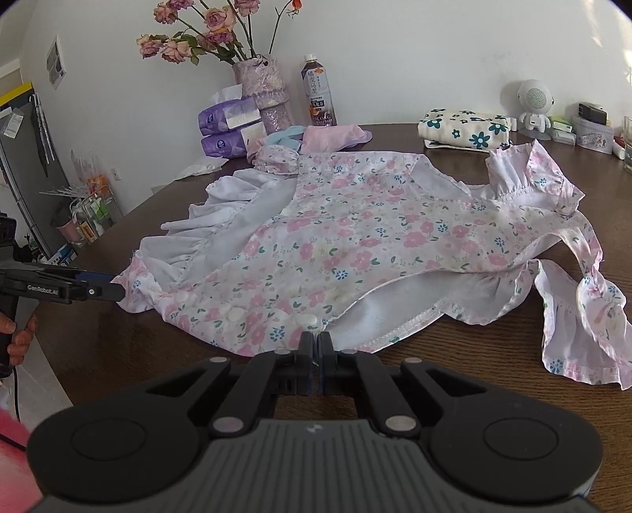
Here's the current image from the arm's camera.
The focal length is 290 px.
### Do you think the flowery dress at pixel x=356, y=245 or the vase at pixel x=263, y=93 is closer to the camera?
flowery dress

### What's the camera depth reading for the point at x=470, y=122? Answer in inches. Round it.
16

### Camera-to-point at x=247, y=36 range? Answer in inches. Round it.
22

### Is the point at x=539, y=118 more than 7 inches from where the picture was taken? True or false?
true

